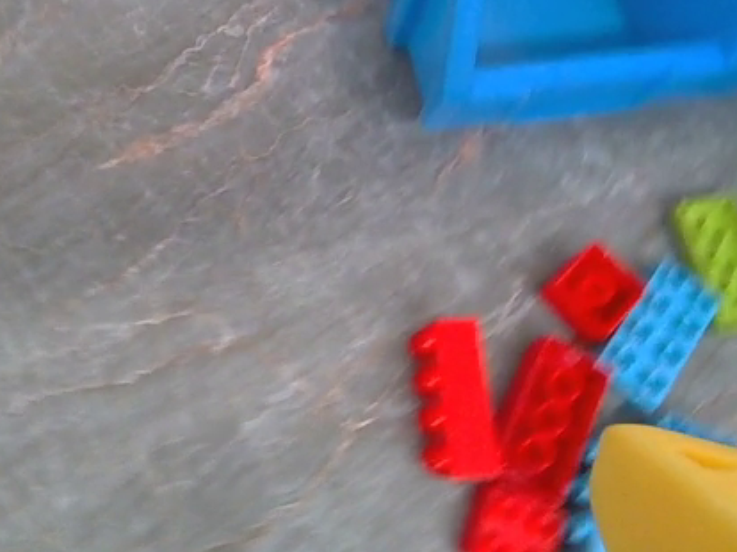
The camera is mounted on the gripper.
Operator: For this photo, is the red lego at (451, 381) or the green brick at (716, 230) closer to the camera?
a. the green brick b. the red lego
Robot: b.
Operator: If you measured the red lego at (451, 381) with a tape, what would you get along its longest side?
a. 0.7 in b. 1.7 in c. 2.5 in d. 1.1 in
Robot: c.
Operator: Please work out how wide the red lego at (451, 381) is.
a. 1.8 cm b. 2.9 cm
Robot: b.
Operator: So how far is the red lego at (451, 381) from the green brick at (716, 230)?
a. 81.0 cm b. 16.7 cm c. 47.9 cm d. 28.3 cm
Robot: b.
